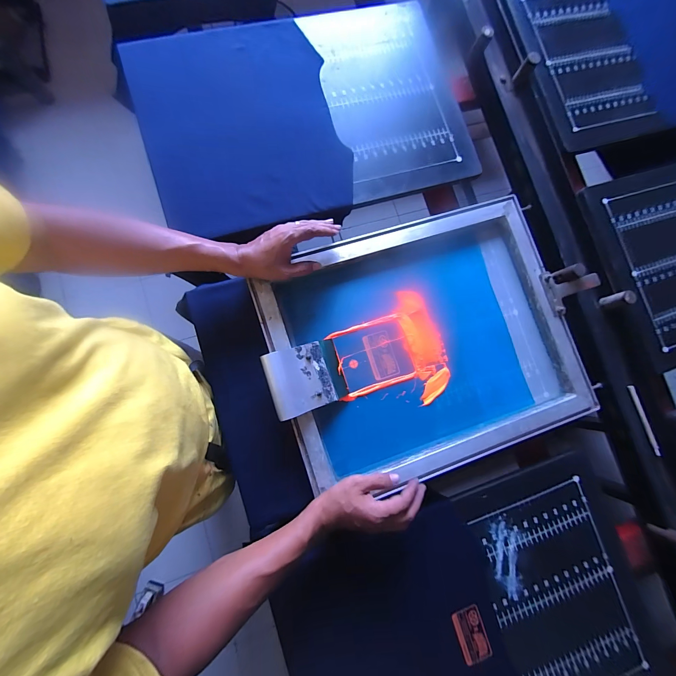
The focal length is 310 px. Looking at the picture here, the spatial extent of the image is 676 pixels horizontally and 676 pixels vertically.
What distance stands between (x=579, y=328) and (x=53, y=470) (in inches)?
28.61

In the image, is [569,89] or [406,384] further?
[569,89]

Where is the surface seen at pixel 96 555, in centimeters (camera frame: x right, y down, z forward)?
(-15.8, 14.2, 19.9)

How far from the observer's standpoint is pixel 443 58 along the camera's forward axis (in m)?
0.629

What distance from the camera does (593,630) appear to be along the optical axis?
522mm

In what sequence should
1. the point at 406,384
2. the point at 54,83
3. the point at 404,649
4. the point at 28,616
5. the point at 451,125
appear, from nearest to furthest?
the point at 28,616 → the point at 406,384 → the point at 451,125 → the point at 404,649 → the point at 54,83

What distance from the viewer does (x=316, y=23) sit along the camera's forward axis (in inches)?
23.44

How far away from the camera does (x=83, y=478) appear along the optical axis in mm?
212

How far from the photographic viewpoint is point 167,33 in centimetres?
56.4

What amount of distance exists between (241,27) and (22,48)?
1350 millimetres

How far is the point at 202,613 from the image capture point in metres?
0.338

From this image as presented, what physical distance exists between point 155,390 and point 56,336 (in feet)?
0.338

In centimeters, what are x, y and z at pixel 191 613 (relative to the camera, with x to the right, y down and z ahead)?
(-16.1, 30.3, 33.5)

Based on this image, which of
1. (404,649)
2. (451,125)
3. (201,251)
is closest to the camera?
(201,251)

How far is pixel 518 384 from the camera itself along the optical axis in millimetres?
546

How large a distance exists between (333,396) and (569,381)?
0.414 m

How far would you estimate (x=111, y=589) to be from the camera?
0.685ft

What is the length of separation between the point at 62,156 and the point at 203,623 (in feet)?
5.860

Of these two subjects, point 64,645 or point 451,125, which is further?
point 451,125

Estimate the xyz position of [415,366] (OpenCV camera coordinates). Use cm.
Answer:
(13.6, 4.9, 53.4)

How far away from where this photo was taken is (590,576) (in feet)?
1.686

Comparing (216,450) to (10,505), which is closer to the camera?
(10,505)

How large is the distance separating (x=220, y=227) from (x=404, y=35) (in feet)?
1.781
